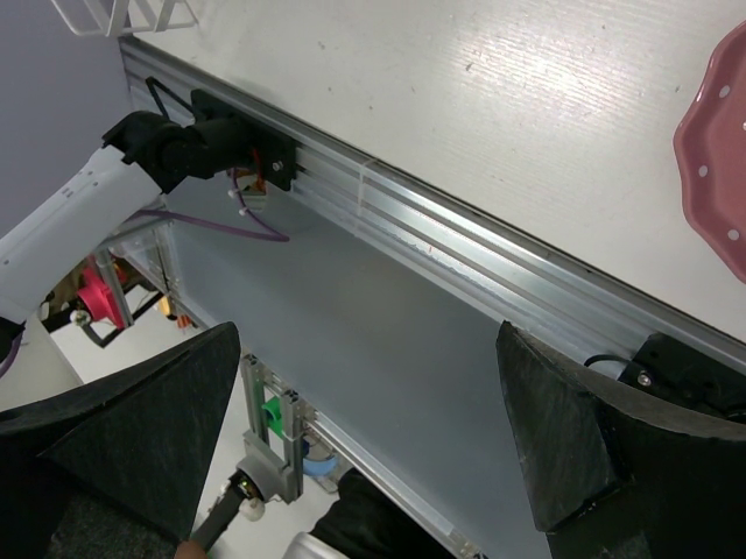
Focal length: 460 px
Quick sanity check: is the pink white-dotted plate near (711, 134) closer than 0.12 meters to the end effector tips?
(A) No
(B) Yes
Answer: (A)
